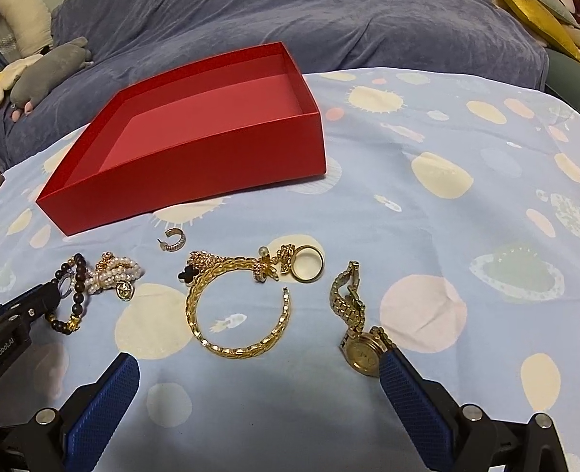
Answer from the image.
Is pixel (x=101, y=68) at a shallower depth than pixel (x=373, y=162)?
nope
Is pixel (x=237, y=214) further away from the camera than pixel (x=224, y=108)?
nope
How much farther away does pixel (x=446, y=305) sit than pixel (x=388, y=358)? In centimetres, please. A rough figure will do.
4
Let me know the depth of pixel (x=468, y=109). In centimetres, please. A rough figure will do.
27
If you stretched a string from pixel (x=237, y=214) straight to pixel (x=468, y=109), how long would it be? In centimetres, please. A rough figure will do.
29
